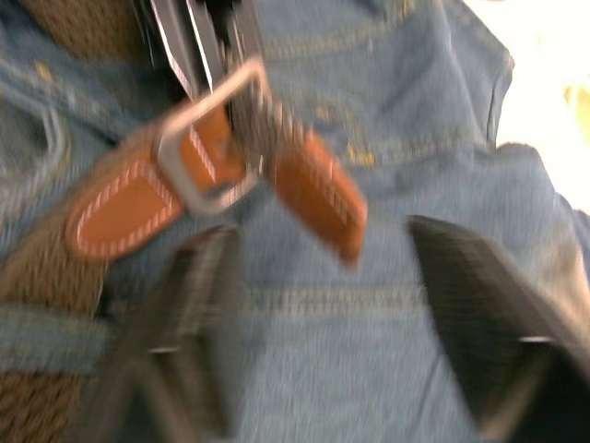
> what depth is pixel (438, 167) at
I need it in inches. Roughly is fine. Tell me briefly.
The z-distance from the camera to pixel (438, 167) is 8 in.
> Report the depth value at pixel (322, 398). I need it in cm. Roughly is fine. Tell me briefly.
The distance from the camera to pixel (322, 398) is 14 cm.
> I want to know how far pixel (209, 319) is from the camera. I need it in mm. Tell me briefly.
Pixel (209, 319) sits 62 mm from the camera.
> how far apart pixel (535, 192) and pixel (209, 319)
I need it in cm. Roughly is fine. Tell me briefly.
The actual distance between pixel (535, 192) and pixel (209, 319) is close to 21 cm.
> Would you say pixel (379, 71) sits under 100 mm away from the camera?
Nope.
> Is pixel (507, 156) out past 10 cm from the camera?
Yep.
